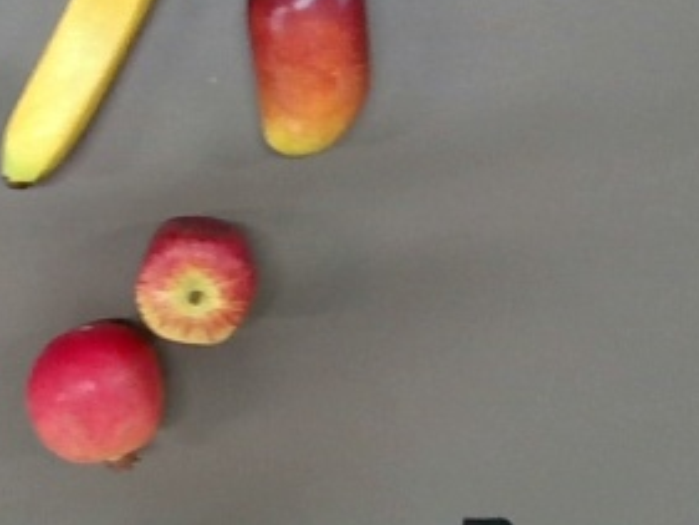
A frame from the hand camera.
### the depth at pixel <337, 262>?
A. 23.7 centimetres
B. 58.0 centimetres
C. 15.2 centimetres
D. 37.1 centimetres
B

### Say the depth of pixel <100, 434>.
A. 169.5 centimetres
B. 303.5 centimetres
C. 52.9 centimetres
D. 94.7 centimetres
C

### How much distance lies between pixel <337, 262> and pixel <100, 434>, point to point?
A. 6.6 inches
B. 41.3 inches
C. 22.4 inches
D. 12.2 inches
A

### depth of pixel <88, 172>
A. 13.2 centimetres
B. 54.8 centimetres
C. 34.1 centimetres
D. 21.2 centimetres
B

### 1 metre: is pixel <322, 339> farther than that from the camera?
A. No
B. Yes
A

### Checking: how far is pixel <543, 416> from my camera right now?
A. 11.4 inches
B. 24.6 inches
B

